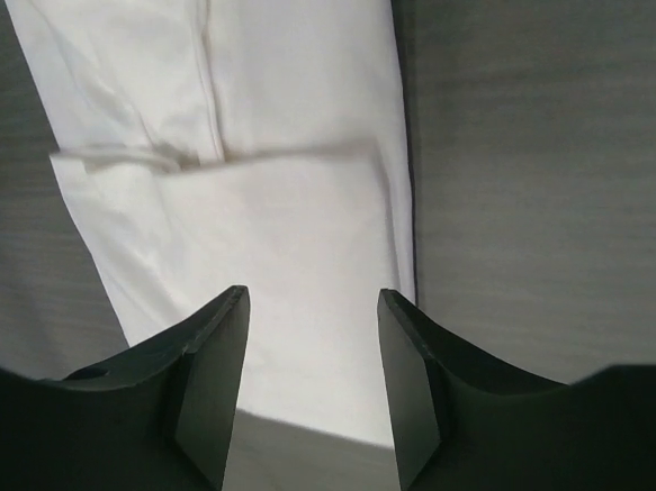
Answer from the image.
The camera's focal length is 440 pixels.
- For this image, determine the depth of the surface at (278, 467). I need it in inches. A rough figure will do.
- Its depth is about 15 inches.
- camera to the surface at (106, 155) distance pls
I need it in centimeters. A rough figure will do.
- Somewhere near 30 centimeters.
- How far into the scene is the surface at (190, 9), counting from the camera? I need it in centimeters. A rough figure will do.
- I'd say 21 centimeters.
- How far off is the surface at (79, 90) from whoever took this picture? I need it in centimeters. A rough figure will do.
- Roughly 28 centimeters from the viewpoint.
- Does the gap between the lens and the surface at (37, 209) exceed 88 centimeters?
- no
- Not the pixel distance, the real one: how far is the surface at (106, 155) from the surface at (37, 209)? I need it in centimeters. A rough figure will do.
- Roughly 12 centimeters in a straight line.
